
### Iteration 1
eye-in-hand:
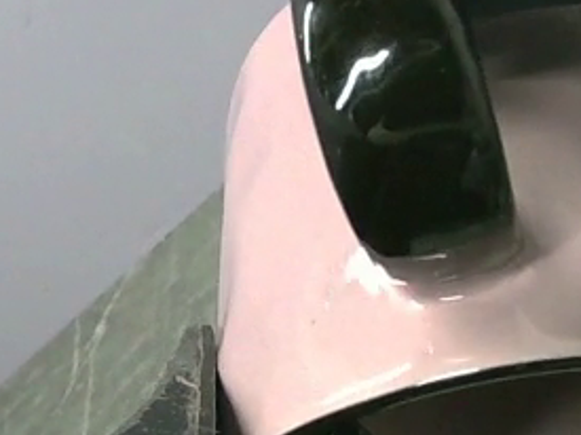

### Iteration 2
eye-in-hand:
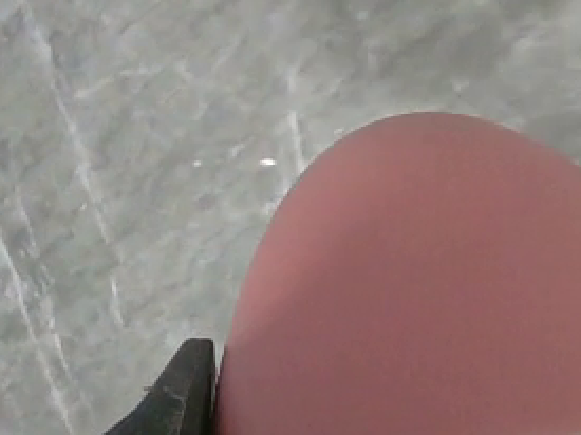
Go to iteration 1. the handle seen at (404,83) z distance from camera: 78 mm.

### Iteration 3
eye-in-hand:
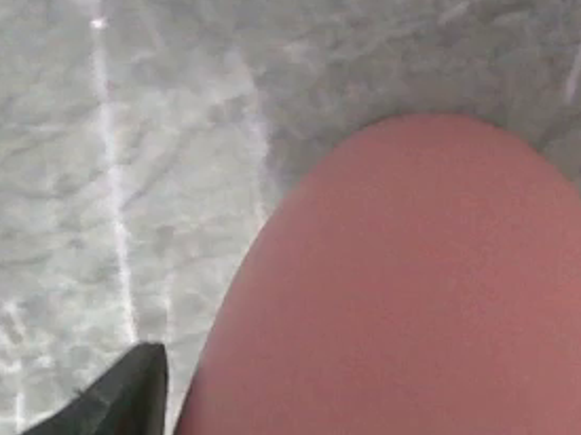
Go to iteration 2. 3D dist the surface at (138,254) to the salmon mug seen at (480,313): 200 mm.

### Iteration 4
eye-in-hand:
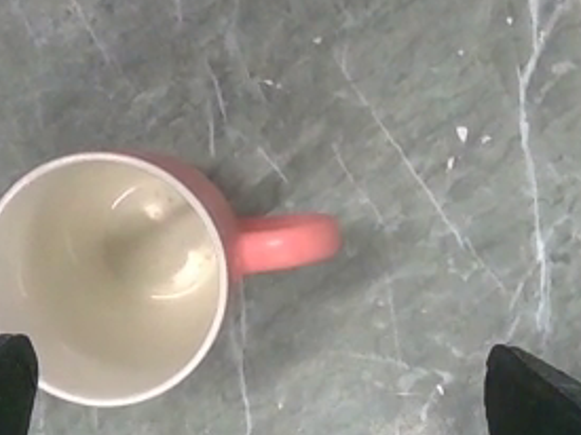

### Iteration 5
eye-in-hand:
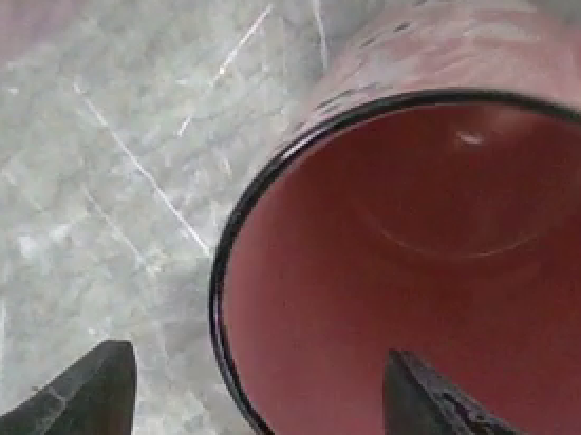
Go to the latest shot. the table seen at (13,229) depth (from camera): 294 mm.

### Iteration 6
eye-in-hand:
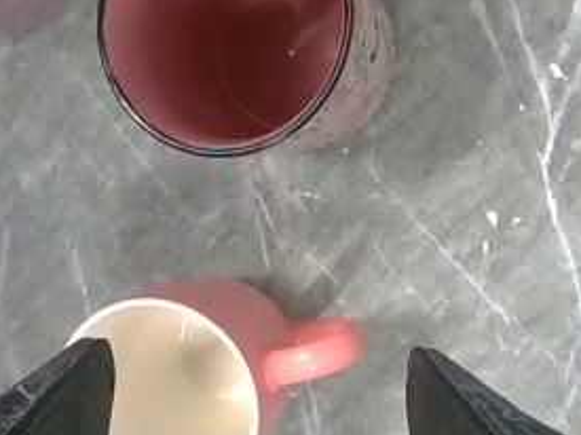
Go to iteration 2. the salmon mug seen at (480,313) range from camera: 89 mm.
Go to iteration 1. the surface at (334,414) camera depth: 92 mm.
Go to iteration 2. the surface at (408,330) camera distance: 90 mm.
